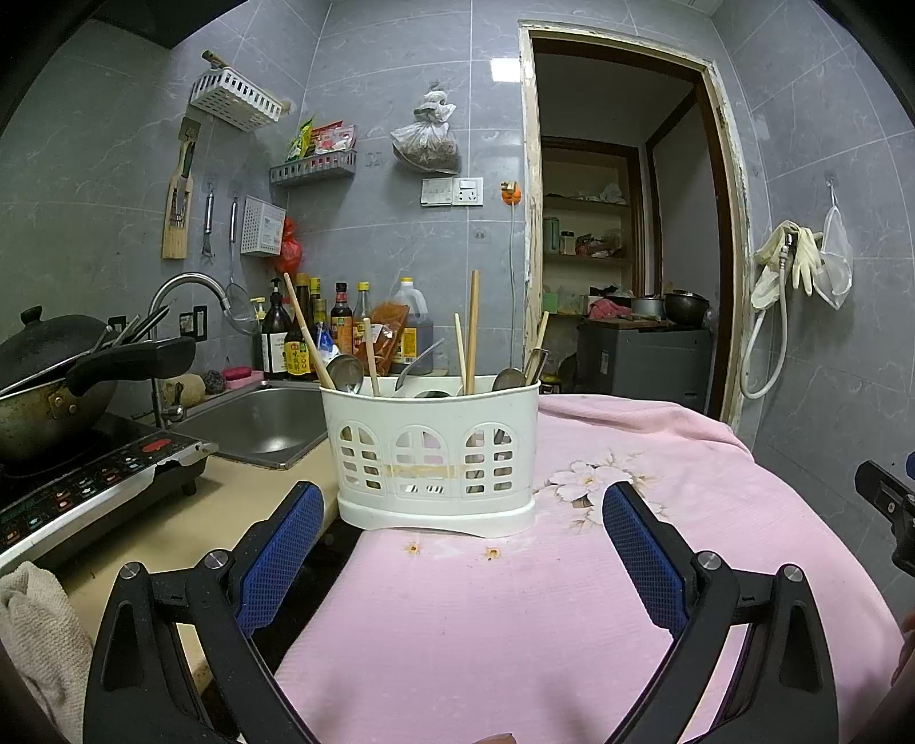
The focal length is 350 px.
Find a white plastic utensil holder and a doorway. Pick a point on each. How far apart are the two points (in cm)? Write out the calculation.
White plastic utensil holder: pixel (440, 463), depth ~ 26.7 cm
Doorway: pixel (624, 238), depth ~ 200.3 cm
Offset across the image ~ 151.6 cm
Depth offset = 200.3 - 26.7 = 173.6 cm
Total distance = sqrt(offset across the image**2 + depth offset**2) = sqrt(151.6**2 + 173.6**2) = 230.5 cm
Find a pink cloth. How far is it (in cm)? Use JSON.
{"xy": [443, 639], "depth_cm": 17.0}
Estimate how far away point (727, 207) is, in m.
0.814
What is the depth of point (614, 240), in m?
2.023
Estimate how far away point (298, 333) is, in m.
0.787
